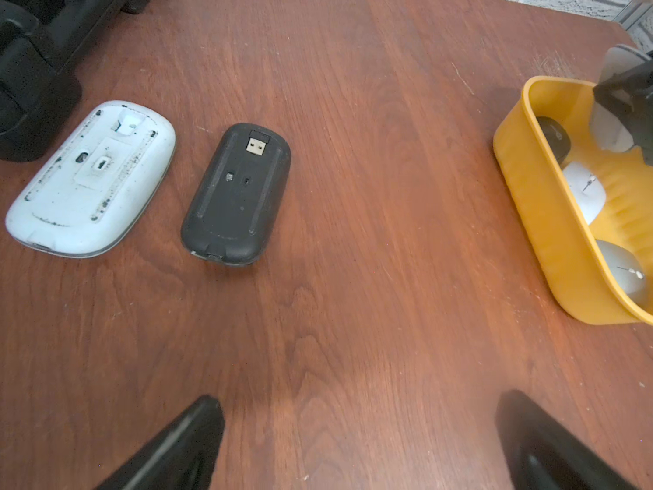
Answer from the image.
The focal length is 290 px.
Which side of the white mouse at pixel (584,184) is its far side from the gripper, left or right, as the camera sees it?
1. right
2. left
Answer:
1.
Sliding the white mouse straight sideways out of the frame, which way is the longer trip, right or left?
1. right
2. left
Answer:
2.
